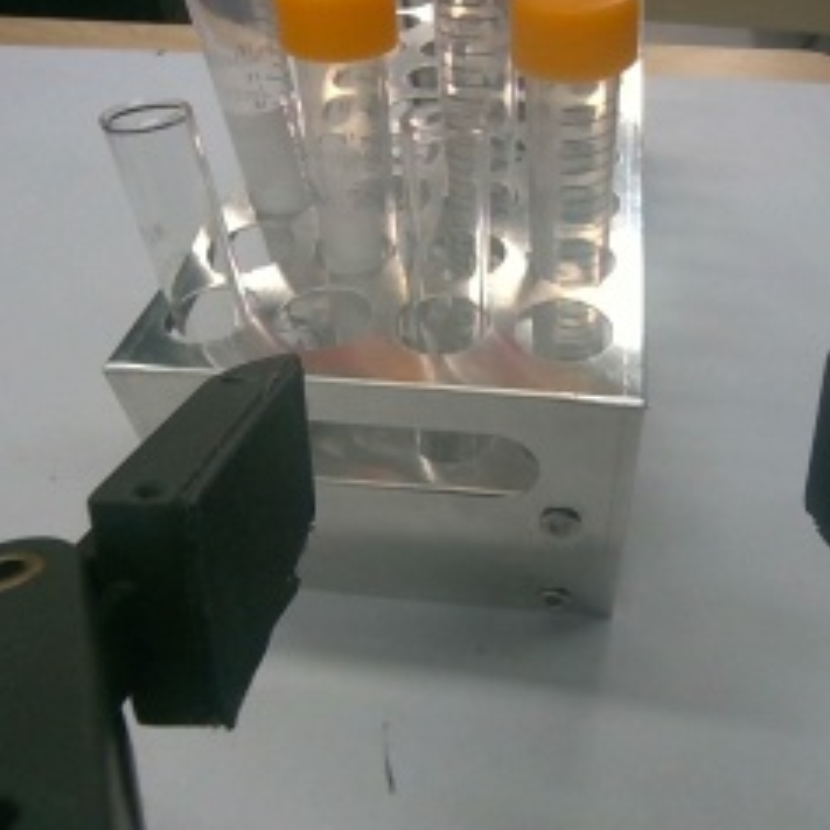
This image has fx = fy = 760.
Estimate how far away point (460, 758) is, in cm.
16.1
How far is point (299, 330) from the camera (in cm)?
14.9
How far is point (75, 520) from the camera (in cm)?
20.8
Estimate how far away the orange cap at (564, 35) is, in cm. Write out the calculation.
Actual size ≈ 2.0 cm
Opposite edges: (513, 35), (639, 35)
Apparent size = 639 - 513 = 126 px
Depth = focal length · actual size / apparent size = 760 · 2.0 / 126 = 12.1 cm
